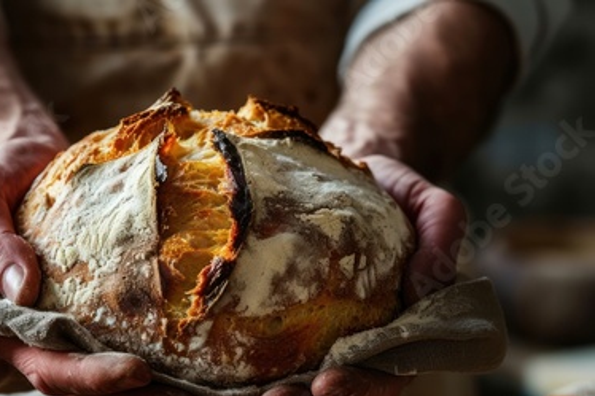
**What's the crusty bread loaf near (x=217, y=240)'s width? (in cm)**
~20.5 cm

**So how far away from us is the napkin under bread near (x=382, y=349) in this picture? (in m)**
~0.806 m

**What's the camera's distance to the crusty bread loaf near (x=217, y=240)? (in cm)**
~81.6 cm

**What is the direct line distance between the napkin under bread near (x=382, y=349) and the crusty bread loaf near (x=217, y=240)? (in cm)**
~10.2 cm

